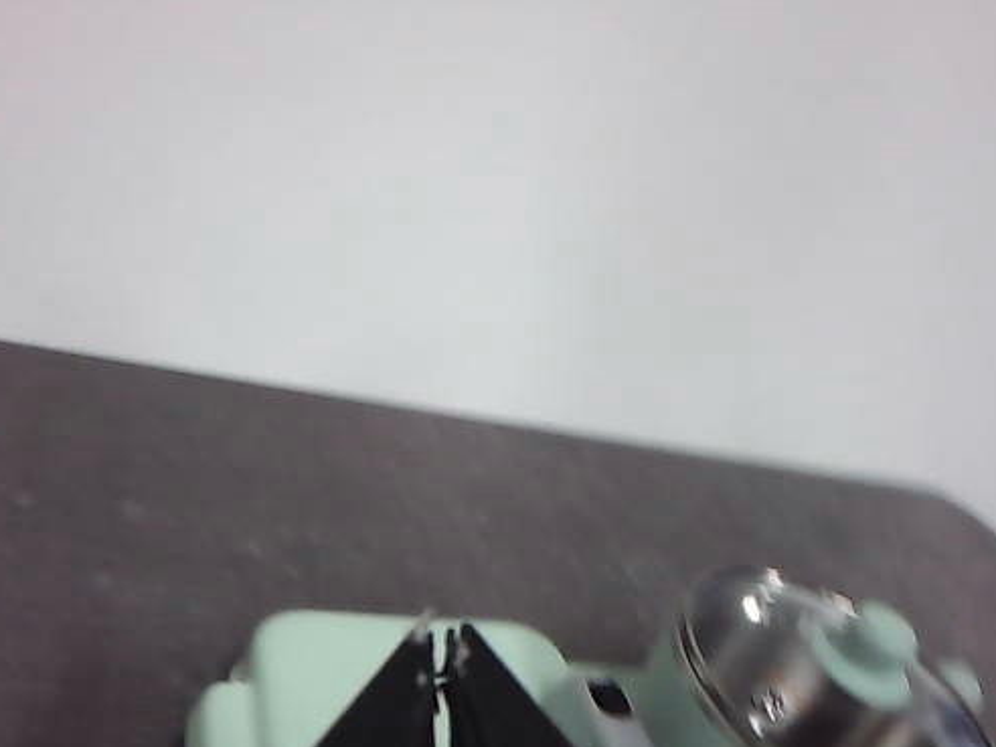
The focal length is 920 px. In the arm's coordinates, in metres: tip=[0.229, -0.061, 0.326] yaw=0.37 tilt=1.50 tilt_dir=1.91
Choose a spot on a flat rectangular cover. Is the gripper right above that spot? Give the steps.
Flat rectangular cover: at (326, 681)
Going straight down, the gripper lands: below the picture
Error right in the picture ≈ 0.008 m
Error up in the picture ≈ 0.225 m
Picture right, in the arm's axes = (cos(yaw), sin(yaw)) = (cos(0.37), sin(0.37)) = (0.932, 0.362)
Picture up, in the arm's axes = (-sin(yaw), cos(yaw)) = (-0.362, 0.932)
Move = error right * picture right + error up * picture up = 0.008 * (0.932, 0.362) + 0.225 * (-0.362, 0.932) = (-0.074, 0.213) m
Target = tip + move = (0.229, -0.061) + (-0.074, 0.213) = (0.155, 0.152) m
Length of the move = sqrt((-0.074)^2 + 0.213^2) = 0.225 m
Lined up (within 0.02 m)? 0.225 >= 0.02, so no
